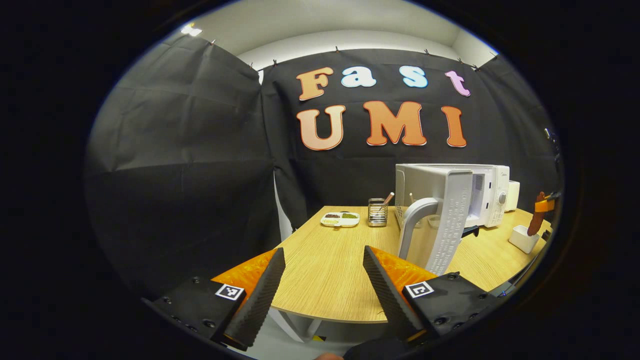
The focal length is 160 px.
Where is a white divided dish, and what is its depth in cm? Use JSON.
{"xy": [330, 221], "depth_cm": 65.3}
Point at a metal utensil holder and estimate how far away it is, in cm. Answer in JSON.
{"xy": [378, 209], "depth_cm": 59.9}
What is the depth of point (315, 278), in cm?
29.5
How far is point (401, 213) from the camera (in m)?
0.49
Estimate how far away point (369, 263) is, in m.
0.12
